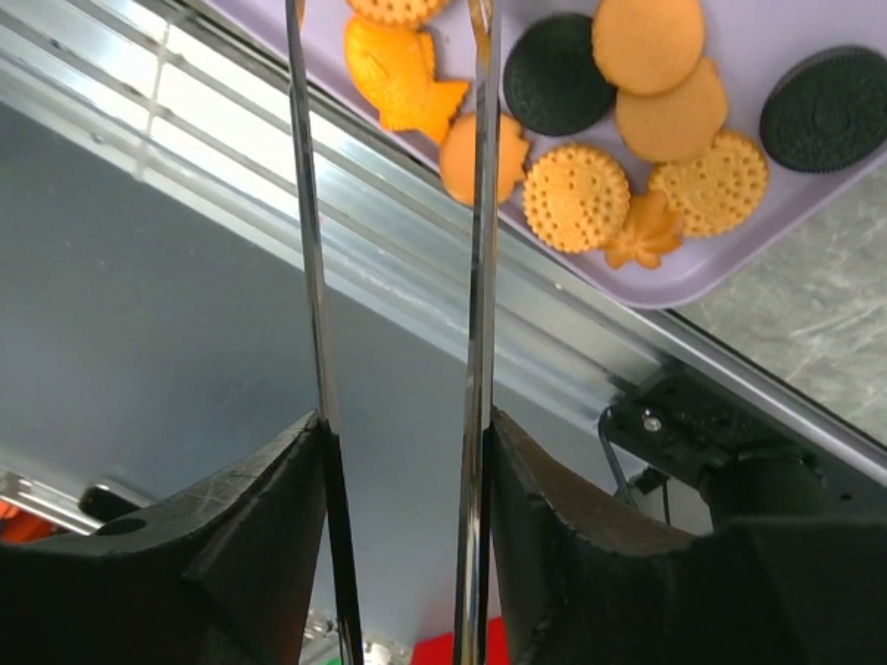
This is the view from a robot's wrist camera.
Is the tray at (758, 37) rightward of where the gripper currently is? yes
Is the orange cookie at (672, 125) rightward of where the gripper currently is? yes
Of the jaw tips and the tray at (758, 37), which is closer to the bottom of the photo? the jaw tips
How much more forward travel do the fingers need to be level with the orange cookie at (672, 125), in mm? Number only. 131
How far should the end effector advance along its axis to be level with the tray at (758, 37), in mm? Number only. 148
